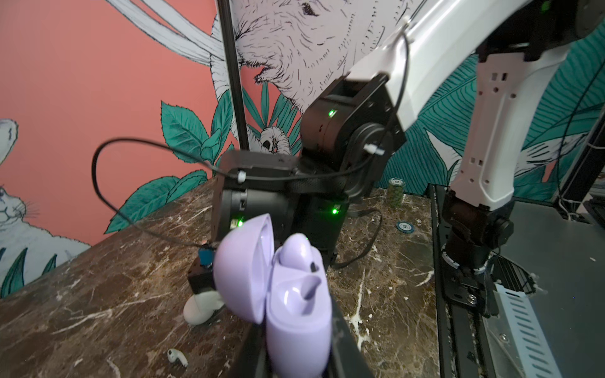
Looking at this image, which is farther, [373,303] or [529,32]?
[373,303]

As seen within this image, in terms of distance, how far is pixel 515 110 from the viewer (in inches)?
9.85

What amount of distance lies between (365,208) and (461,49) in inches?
17.39

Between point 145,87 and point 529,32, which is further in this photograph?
point 145,87

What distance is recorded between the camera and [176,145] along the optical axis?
699 millimetres

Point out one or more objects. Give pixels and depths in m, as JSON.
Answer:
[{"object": "white earbud", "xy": [176, 357], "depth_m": 0.299}, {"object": "lilac charging case", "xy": [297, 314], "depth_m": 0.063}]

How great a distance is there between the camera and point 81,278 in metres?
0.425

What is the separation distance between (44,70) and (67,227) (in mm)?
316

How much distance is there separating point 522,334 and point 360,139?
395 mm

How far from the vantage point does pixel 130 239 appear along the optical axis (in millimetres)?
519

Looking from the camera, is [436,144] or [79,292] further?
[436,144]

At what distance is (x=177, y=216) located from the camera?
59.2 cm

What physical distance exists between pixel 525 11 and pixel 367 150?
0.232 meters

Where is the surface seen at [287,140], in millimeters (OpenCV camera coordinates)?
(-34, -157, 861)

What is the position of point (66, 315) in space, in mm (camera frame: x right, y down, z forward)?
(-393, 213, 362)

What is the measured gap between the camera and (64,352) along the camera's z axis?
314 mm

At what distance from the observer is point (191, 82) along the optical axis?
27.95 inches

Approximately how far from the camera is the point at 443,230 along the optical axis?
1.579 feet
